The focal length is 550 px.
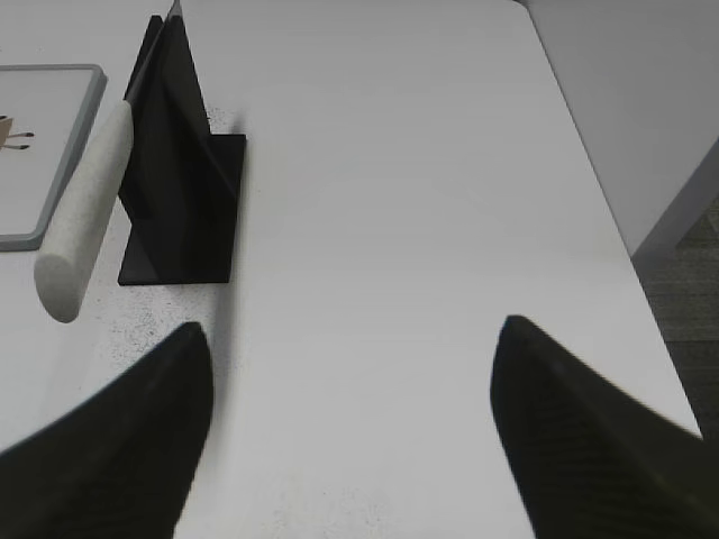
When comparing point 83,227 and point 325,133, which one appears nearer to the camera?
point 83,227

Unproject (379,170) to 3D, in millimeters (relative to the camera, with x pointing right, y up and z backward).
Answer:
(15, 67, -468)

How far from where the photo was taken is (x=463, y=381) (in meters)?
0.358

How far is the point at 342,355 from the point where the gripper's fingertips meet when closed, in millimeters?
250

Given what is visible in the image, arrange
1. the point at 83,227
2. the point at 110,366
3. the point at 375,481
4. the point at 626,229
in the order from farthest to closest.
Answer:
the point at 626,229
the point at 110,366
the point at 375,481
the point at 83,227

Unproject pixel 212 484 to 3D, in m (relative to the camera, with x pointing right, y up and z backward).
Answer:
(-0.085, -0.135, -0.318)

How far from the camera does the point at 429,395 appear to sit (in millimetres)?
352

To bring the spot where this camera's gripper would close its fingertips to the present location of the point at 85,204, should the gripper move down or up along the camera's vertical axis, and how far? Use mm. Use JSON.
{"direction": "up", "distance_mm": 45}

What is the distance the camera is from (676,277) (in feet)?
4.064

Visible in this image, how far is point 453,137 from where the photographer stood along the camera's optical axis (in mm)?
493

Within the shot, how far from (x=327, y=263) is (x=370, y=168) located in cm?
10.3

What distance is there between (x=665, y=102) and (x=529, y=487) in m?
0.354

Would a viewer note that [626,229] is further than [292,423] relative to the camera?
Yes

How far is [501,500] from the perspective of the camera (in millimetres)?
316

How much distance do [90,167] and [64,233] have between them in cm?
4.2

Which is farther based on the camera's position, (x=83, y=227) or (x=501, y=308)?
(x=501, y=308)

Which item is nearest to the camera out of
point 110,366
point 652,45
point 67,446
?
point 67,446

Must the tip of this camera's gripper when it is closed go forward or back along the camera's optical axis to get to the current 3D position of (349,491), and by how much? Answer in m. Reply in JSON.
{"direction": "forward", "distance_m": 0.196}

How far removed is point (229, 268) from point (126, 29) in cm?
33.7

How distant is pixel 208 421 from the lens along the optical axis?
0.114 metres

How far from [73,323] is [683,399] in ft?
1.328

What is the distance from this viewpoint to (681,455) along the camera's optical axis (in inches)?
2.76

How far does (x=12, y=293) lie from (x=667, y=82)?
47.4cm

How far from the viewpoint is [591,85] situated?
1.566 ft

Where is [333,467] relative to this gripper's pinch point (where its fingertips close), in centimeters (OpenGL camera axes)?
(-1.6, -10.3, -20.3)

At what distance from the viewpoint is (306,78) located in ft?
1.774

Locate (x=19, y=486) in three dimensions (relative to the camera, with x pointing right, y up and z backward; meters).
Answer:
(-0.040, -0.028, -0.064)
